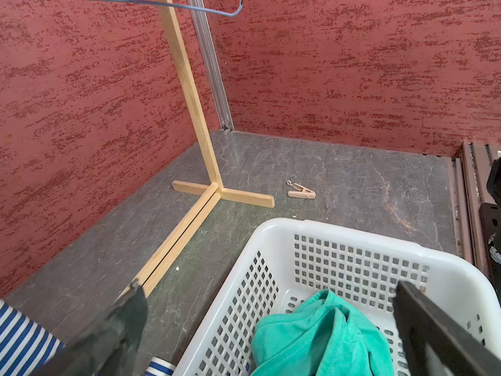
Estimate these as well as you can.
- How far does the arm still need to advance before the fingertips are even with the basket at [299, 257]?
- about 194 millimeters
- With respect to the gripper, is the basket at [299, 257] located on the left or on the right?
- right
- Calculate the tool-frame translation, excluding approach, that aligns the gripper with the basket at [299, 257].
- 41 millimeters right and 195 millimeters down
